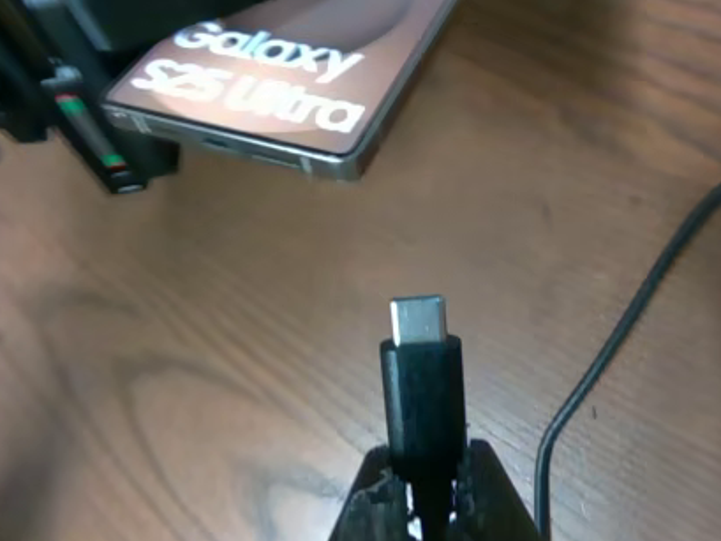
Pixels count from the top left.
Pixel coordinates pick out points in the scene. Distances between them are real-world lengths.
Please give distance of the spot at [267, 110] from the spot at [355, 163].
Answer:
28 mm.
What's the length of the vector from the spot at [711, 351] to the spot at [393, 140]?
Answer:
175 mm.
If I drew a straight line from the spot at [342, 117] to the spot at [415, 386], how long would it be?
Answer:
74 mm.
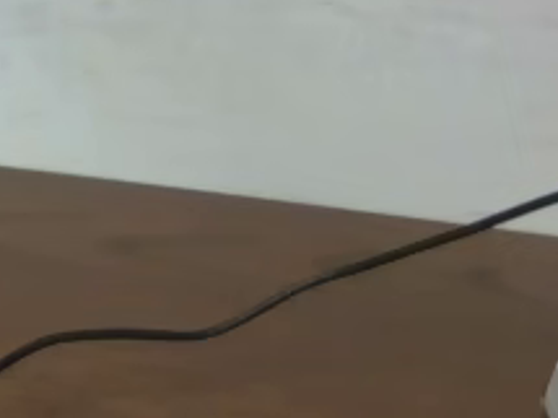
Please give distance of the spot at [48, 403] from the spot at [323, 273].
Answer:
201 mm.
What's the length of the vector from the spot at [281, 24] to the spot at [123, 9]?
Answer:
106 mm.
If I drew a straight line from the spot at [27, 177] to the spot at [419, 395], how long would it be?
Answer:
339 mm.
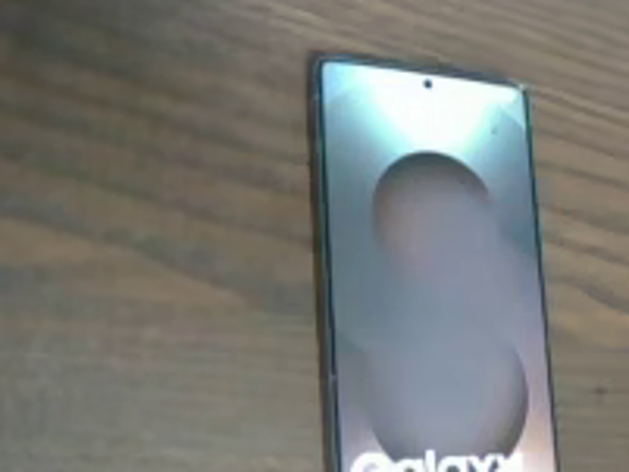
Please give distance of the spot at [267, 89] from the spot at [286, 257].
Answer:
53 mm.
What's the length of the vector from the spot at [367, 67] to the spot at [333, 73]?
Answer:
13 mm.
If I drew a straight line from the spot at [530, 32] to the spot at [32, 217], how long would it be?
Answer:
187 mm.
